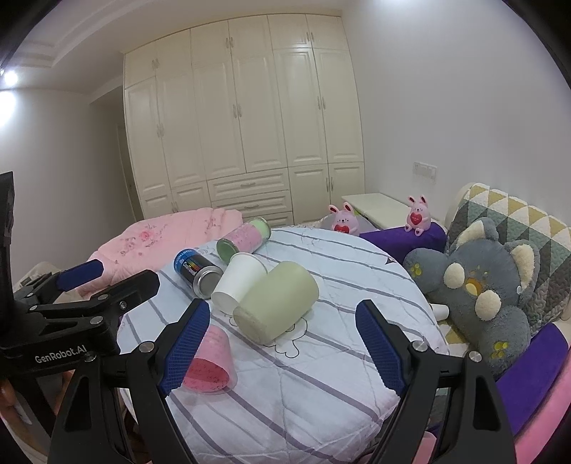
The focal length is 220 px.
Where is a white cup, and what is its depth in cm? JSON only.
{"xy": [244, 270], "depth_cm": 34.2}
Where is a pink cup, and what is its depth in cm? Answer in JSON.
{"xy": [211, 372], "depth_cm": 20.0}
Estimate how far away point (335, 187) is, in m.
2.13
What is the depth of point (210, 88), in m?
1.60
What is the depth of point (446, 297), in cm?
59.3
